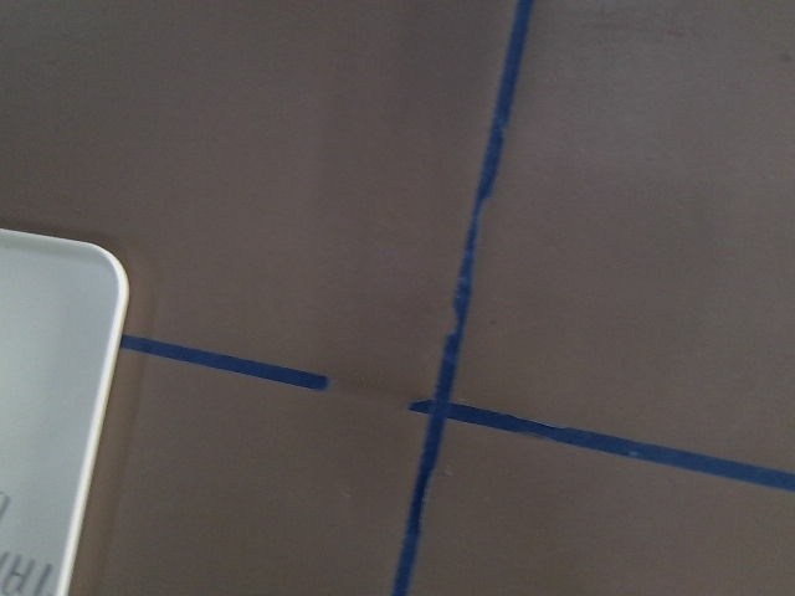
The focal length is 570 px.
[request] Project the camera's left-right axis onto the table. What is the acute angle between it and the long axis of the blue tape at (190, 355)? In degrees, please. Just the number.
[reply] 11
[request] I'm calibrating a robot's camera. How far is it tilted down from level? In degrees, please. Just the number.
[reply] 79
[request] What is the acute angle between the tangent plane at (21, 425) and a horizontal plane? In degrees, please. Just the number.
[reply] 0
